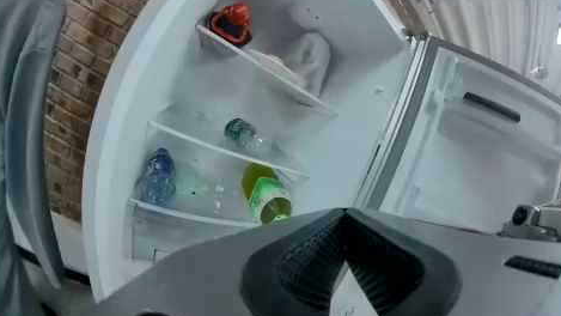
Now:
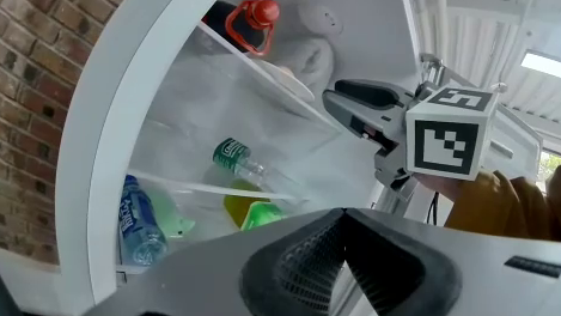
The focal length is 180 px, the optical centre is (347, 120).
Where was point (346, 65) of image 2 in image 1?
[343, 54]
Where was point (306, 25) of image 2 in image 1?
[297, 22]
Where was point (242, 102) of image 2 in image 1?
[259, 96]
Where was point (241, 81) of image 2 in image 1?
[257, 79]
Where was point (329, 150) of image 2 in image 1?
[328, 130]
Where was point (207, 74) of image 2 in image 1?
[228, 74]
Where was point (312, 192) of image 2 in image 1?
[313, 170]
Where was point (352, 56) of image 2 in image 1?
[345, 44]
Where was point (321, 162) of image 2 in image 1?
[321, 142]
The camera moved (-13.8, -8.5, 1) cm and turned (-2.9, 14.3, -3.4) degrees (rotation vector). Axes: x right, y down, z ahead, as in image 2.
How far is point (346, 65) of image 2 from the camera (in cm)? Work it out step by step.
Same point in image 1: (343, 54)
Lens distortion: small
Without the rotation = (343, 54) rotated by (2.9, -14.3, 3.4) degrees = (301, 39)
Shift in x = 301 - 346 = -45 px
Pixels from centre = 301 - 347 = -46 px
Depth = (focal length * move right - pixels from centre * move ahead) / shift = (180 * (-13.8) - (-46) * 1) / (-45) = (-2484 - (-46)) / (-45) = -2438 / (-45) = 54.2 cm
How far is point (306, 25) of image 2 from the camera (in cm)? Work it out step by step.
Same point in image 1: (297, 22)
Lens distortion: too large to triangulate
Estimated depth: about 41.7 cm
